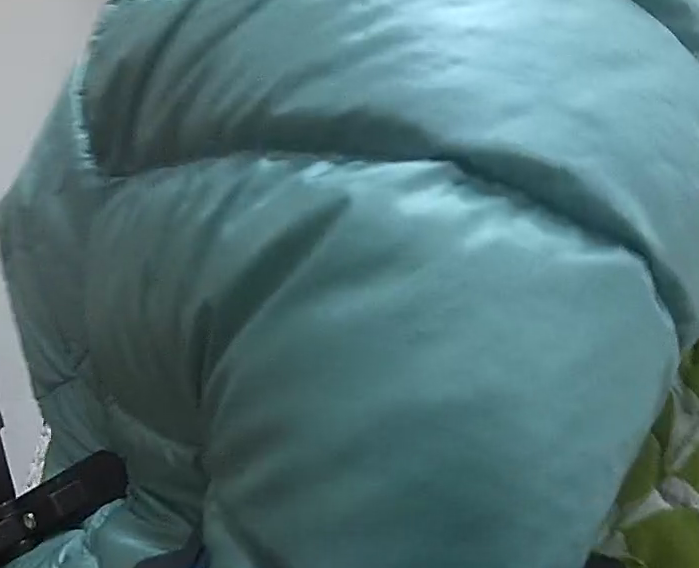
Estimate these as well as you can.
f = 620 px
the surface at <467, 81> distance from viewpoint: 3.1 in.
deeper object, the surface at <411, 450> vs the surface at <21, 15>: The surface at <21, 15>.
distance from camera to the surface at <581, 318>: 2.9 in.
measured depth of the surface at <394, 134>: 3.2 in.
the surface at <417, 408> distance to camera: 2.8 in.
